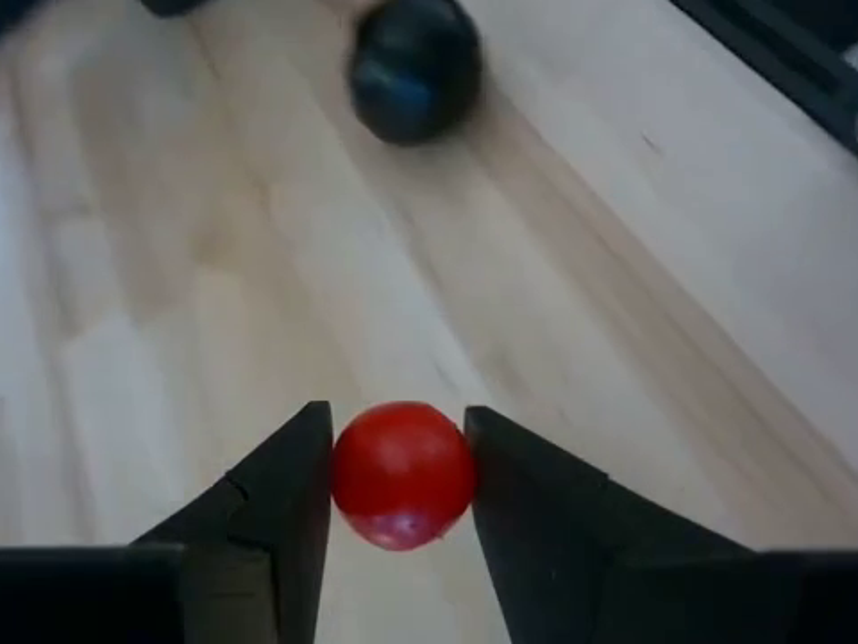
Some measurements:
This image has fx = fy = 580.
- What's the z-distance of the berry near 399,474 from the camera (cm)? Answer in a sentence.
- The z-distance from the camera to the berry near 399,474 is 8.9 centimeters.
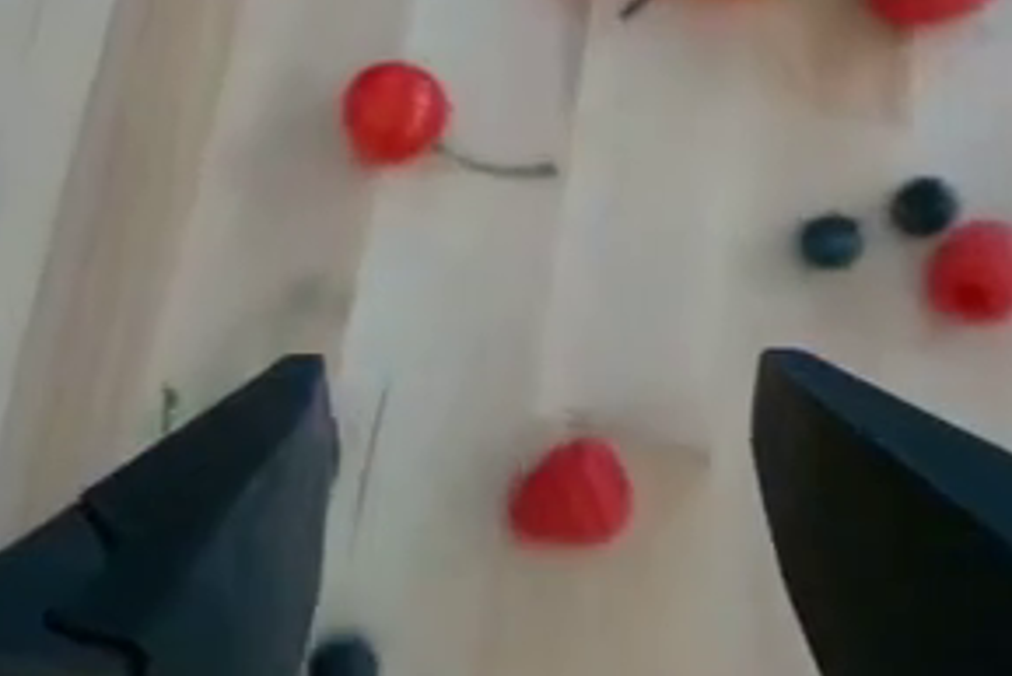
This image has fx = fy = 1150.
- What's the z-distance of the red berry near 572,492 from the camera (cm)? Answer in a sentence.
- The z-distance from the camera to the red berry near 572,492 is 25.0 centimeters.
